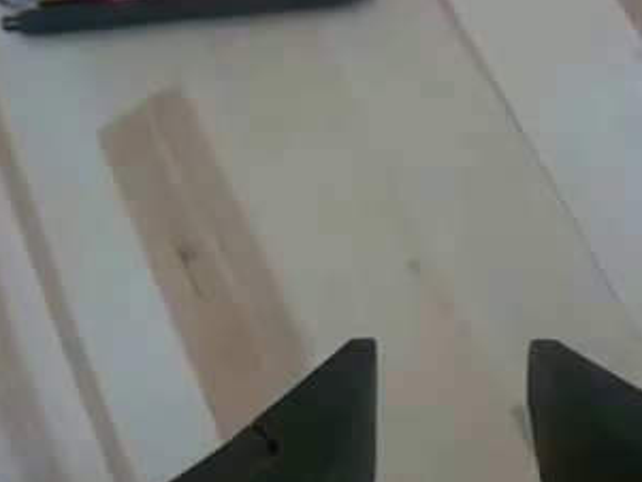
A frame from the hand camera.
Distance of the spot at pixel 476,259 from the lens? Tell me briefly.
Roughly 21.1 centimeters.

For this image, determine the depth of the spot at pixel 186,220. Answer in a sentence.
The depth is 24.7 centimeters.

Are the camera and the spot at pixel 630,344 less than 30 centimeters apart? Write 1 for yes and 0 for no.
1

From this vantage point, how far off is the spot at pixel 310,182? Answer in a sentence.
The spot at pixel 310,182 sits about 23.2 centimeters away.

what depth is the spot at pixel 188,387 at
Tell me briefly.
Looks like 23.9 centimeters.

Give me the range from the camera to the spot at pixel 169,86. Answer in a sentence.
It's 25.5 centimeters away.

